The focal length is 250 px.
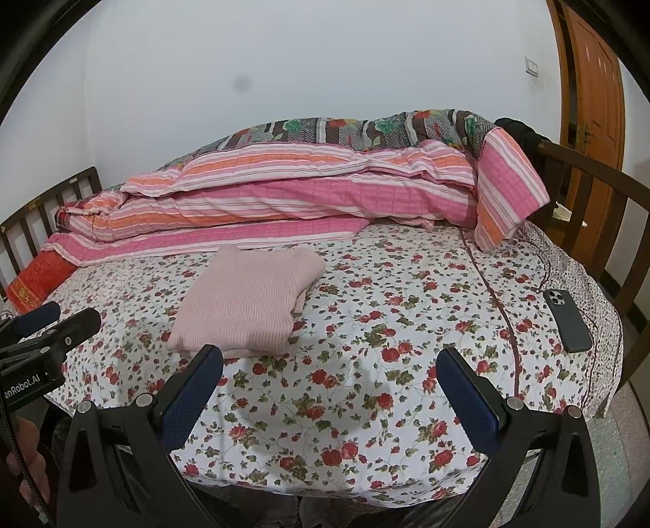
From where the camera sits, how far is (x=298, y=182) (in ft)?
1.92

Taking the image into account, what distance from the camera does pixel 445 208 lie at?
589mm

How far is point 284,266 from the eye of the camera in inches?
15.66

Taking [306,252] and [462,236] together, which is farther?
[462,236]

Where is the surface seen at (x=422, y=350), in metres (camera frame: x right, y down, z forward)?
(0.119, 0.095, 0.297)

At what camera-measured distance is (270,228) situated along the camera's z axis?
2.062 feet

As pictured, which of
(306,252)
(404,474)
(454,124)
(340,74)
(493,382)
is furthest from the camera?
(340,74)

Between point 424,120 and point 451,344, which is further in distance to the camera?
point 424,120

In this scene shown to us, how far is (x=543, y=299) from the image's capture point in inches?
13.54

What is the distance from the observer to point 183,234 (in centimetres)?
64.7

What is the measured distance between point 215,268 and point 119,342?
24.0cm

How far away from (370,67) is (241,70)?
433 millimetres

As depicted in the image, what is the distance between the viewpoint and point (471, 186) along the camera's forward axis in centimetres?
54.9

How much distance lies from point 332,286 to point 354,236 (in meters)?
0.22

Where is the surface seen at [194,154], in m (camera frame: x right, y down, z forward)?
(-0.449, -0.402, 0.667)

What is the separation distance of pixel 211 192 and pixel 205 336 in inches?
18.15

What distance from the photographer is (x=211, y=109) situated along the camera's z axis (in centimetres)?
67.6

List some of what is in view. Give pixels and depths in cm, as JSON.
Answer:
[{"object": "sweater", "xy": [248, 305], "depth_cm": 32.5}]
